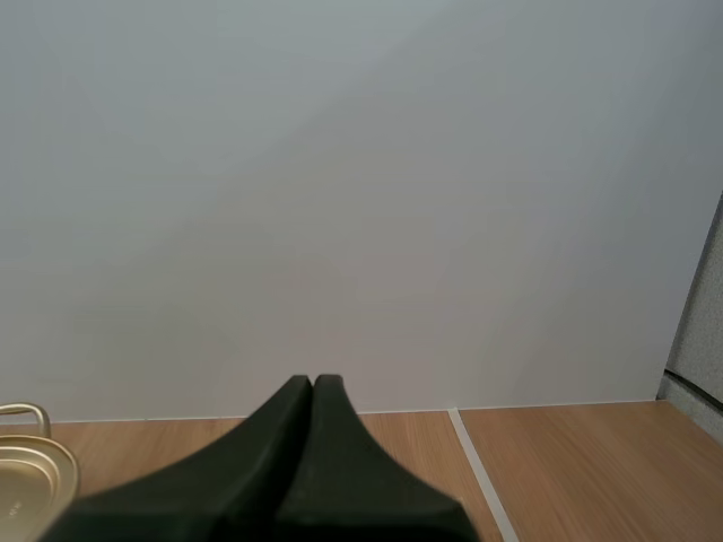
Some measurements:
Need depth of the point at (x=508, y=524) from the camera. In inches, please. approx. 14.3 inches
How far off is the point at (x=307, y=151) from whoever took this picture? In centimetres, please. approx. 39.6 centimetres
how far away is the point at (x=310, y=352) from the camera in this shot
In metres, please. approx. 0.476 metres
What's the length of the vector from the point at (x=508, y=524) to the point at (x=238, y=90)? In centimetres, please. approx. 43.3 centimetres
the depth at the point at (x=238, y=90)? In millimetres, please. approx. 374 millimetres
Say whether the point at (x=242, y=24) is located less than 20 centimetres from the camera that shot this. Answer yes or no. no
